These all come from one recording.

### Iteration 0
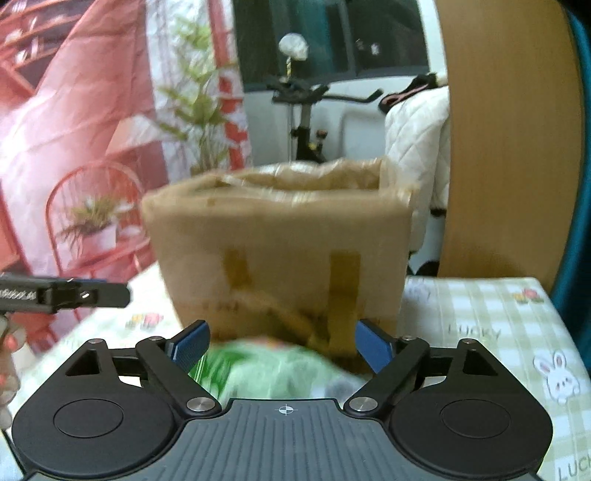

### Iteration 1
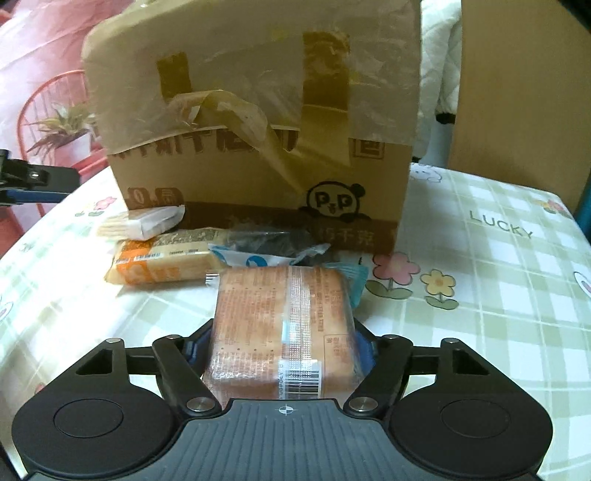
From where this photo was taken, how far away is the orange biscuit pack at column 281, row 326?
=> ~11.7 cm
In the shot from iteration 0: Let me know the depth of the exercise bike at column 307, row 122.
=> ~119.4 cm
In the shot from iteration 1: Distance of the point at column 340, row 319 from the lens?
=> ~11.9 cm
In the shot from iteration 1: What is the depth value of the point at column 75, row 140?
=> ~66.7 cm
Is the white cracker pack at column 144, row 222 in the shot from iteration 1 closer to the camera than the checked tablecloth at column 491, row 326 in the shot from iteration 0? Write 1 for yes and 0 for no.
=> 1
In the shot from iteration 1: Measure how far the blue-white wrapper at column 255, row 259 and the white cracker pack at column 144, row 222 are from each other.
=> ~10.8 cm
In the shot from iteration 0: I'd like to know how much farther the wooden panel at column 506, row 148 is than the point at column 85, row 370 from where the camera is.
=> ~31.7 cm
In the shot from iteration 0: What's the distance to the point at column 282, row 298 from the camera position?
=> ~28.6 cm
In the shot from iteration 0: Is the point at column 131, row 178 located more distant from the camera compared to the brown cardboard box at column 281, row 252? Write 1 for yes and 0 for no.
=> 1
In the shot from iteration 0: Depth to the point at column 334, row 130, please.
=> ~140.4 cm
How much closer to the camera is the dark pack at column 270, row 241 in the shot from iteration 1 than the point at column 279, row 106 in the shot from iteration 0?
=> 130.7 cm
